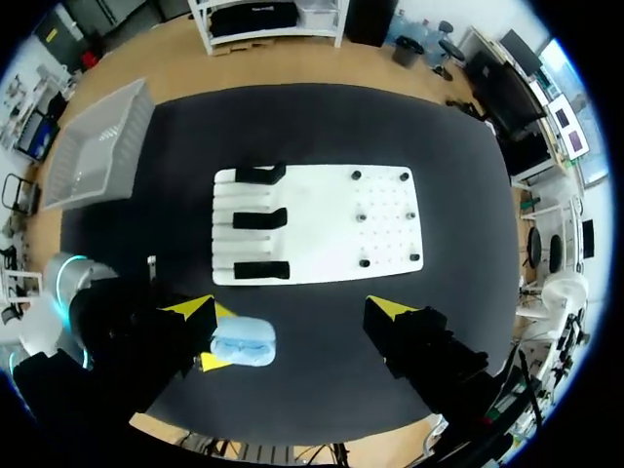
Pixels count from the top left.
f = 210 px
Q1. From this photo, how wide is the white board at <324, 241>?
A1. 15.7 cm

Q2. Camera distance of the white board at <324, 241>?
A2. 26.4 cm

